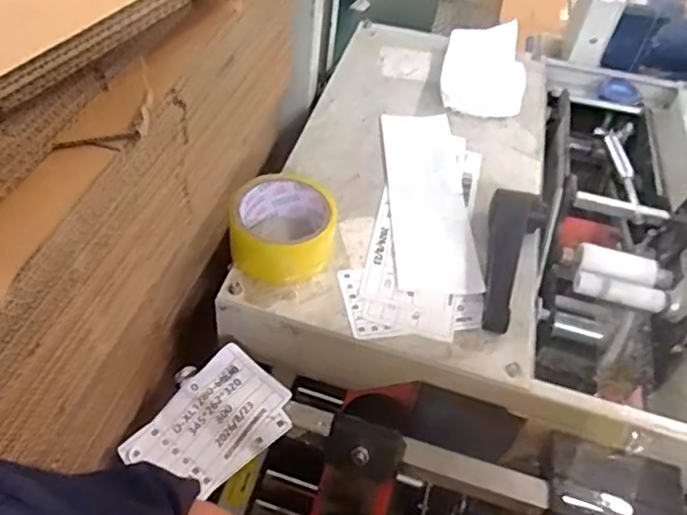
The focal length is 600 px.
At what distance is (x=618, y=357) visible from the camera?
24.35 inches

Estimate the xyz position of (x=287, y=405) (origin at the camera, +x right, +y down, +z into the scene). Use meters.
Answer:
(-0.049, 0.125, 0.511)

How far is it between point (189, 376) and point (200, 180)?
172mm

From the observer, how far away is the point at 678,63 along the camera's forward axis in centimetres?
87.8

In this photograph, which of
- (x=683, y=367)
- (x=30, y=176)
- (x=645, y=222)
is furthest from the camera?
(x=645, y=222)

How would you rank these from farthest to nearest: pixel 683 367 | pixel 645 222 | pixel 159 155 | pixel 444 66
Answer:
pixel 444 66 → pixel 645 222 → pixel 683 367 → pixel 159 155

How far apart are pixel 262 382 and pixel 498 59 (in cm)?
52.7

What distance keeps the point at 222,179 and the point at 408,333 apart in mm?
231

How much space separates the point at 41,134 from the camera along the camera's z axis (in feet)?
1.005

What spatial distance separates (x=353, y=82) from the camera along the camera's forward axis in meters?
0.765

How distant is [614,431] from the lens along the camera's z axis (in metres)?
0.491

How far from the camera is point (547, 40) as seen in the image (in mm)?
972

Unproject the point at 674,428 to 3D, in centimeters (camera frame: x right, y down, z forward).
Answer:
(24.6, 12.8, 48.7)

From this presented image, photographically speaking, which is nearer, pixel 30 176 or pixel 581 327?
pixel 30 176

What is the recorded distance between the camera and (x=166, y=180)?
0.435m

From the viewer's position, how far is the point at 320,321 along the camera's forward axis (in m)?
0.505

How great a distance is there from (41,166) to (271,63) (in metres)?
0.330

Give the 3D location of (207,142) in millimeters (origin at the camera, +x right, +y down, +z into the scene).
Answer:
(-116, -97, 493)

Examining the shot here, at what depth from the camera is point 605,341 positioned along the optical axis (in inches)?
24.46

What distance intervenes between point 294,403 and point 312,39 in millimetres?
421

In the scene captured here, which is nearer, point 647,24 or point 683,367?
point 683,367

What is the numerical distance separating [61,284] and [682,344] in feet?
1.775

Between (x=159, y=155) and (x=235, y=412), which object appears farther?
(x=235, y=412)
